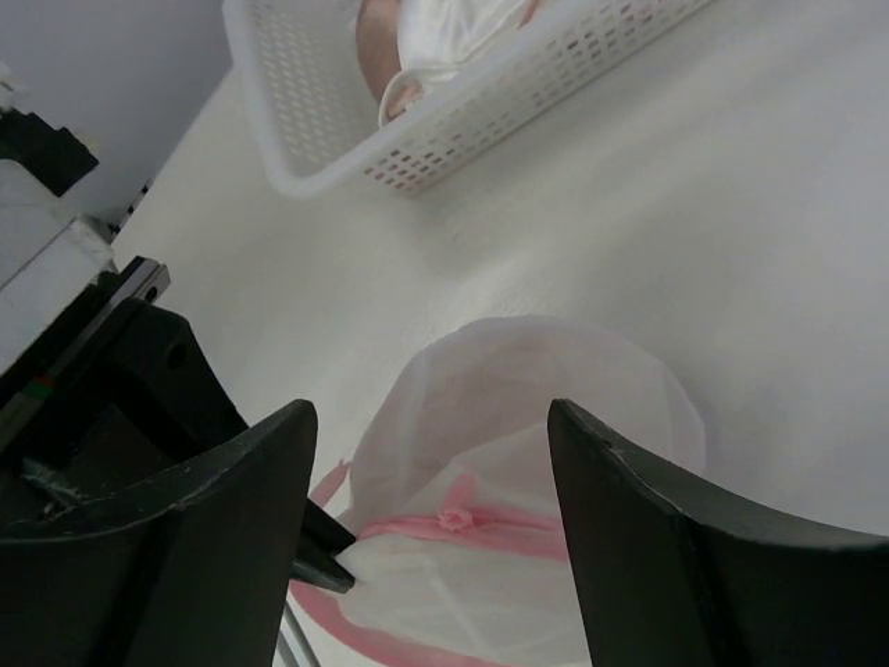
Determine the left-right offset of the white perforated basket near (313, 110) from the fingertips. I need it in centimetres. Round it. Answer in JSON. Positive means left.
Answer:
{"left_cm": 9}
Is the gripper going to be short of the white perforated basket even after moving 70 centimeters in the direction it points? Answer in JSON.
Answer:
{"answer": false}
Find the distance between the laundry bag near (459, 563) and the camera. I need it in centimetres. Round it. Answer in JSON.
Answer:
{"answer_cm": 19}
